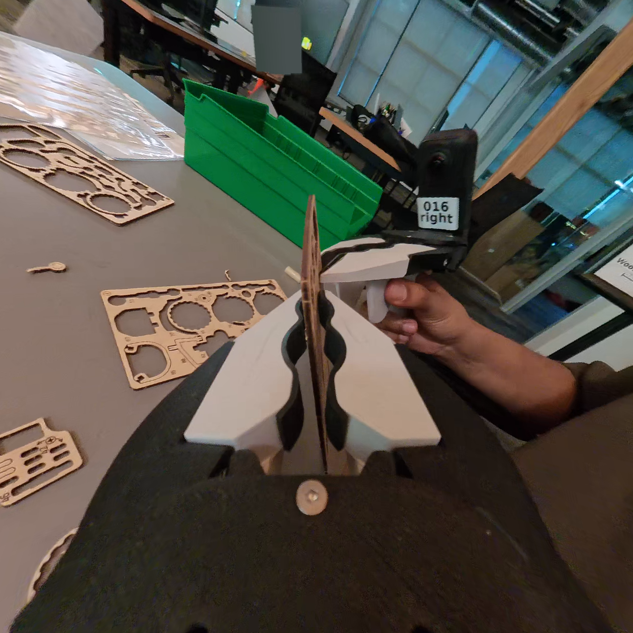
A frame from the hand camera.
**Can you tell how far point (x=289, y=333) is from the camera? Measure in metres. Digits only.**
0.099

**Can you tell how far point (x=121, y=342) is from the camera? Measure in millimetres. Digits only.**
186

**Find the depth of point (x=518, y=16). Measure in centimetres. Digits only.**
397.8

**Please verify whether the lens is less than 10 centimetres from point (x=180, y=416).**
yes

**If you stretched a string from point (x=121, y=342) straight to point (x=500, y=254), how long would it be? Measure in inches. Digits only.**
177.2

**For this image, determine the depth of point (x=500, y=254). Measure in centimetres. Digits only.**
368.4

